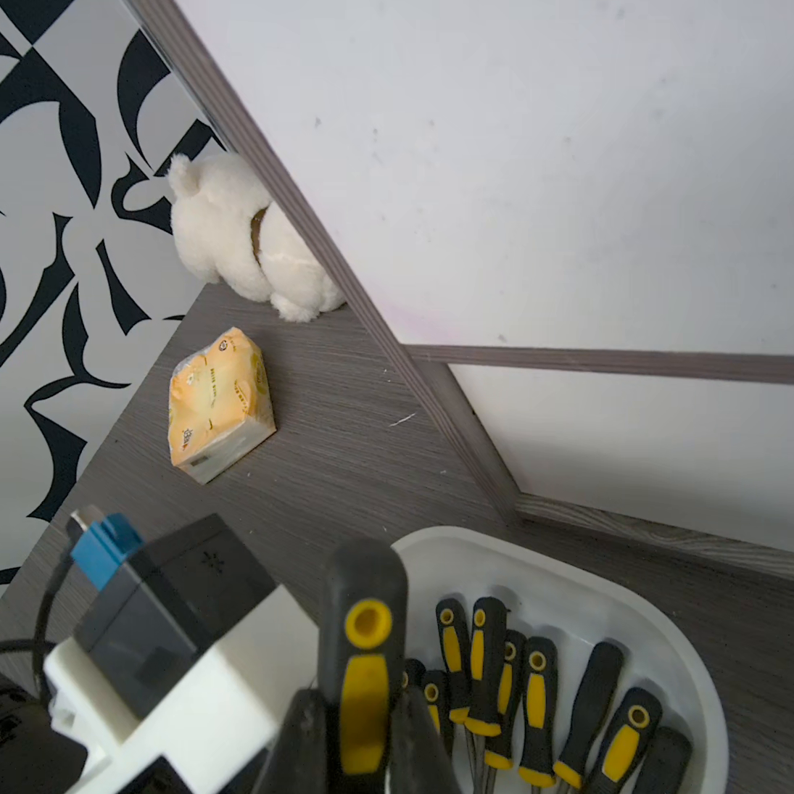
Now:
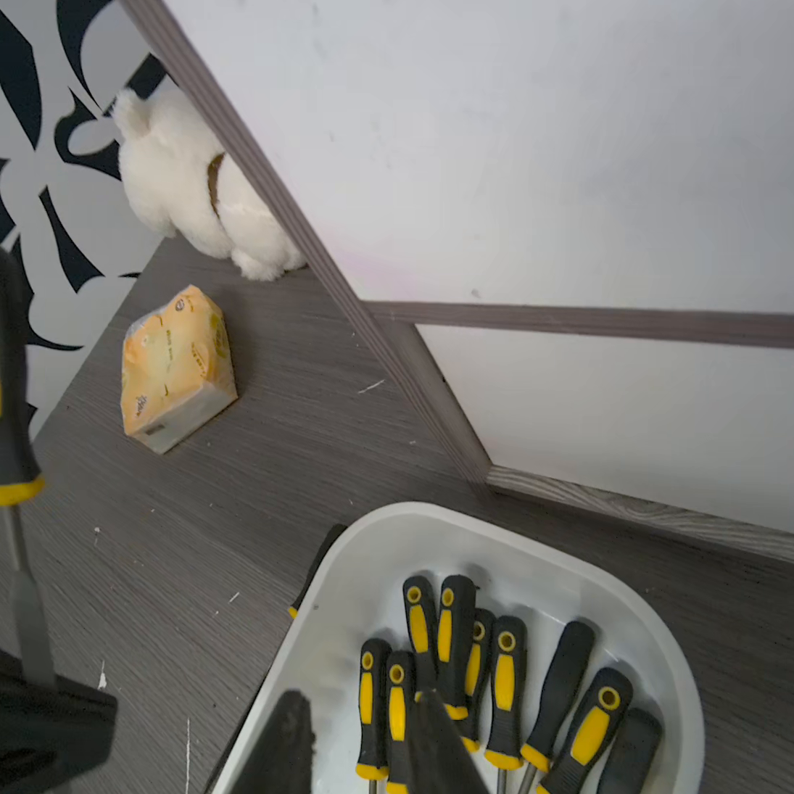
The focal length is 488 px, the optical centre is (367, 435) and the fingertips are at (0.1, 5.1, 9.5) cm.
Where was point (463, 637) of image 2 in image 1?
[495, 657]
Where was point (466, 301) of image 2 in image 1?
[493, 344]
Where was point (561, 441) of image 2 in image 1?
[586, 469]
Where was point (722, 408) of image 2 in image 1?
[732, 436]
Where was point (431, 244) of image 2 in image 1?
[464, 298]
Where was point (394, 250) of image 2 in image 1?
[434, 303]
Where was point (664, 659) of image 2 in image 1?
[691, 681]
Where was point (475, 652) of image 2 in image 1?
[506, 671]
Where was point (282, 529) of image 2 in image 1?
[318, 555]
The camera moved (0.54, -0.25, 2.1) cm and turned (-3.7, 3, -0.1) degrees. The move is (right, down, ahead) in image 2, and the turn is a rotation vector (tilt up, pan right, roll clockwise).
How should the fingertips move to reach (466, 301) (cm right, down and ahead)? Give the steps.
Match in image 1: (493, 344)
Lens distortion: small
With the camera's turn undone = (493, 344) rotated by (3.7, -3, 0.1) degrees = (468, 312)
Parallax in y = 312 − 301 = 11 px
Pixels from centre = 312 − 435 = -123 px
Depth = (focal length × move down − pixels from centre × move ahead) ÷ parallax = (488 × (-0.25) − (-123) × 2.1) ÷ 11 = (-122 − (-258.3)) ÷ 11 = 136.3 ÷ 11 = 12.4 cm
Right of the camera ≈ 2.5 cm
Down from the camera ≈ -3.2 cm
From the fingertips = (right, down, depth) − fingertips = (2.5, -3.2, 12.4) − (0.1, 5.1, 9.5) = (2.4, -8.3, 2.9) cm
Between the fingers? no
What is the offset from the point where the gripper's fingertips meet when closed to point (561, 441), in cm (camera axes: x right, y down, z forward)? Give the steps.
Match in image 1: (586, 469)
Lens distortion: small
With the camera's turn undone = (586, 469) rotated by (3.7, -3, 0.1) degrees = (555, 437)
Parallax in x = 555 − 561 = -6 px, too small to triangulate
Estimated depth ≈ 20.8 cm
Right of the camera = (x − centre x) × depth ÷ focal length = (561 − 367) × 20.8 ÷ 488 = 8.3 cm
Down from the camera = (y − centre y) × depth ÷ focal length = (441 − 435) × 20.8 ÷ 488 = 0.3 cm
From the fingertips = (right, down, depth) − fingertips = (8.3, 0.3, 20.8) − (0.1, 5.1, 9.5) = (8.2, -4.8, 11.3) cm
Between the fingers? no
